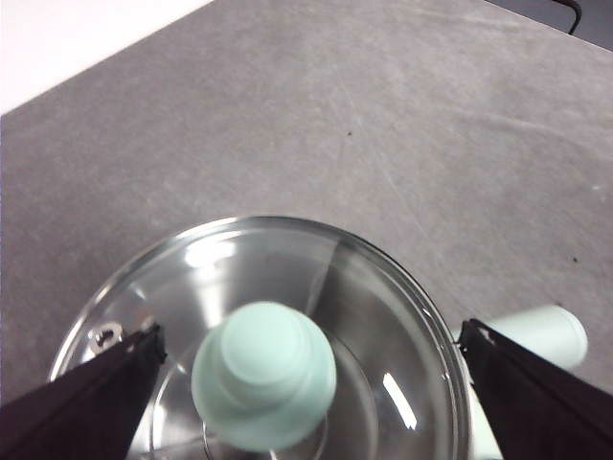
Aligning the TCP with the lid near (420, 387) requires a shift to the right.
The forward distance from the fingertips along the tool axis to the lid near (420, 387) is 4.1 cm.
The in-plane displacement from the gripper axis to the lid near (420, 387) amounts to 4.3 cm to the right and 5.3 cm down.
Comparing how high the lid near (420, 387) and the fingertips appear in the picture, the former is lower.
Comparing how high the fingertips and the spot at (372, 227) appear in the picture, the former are lower.
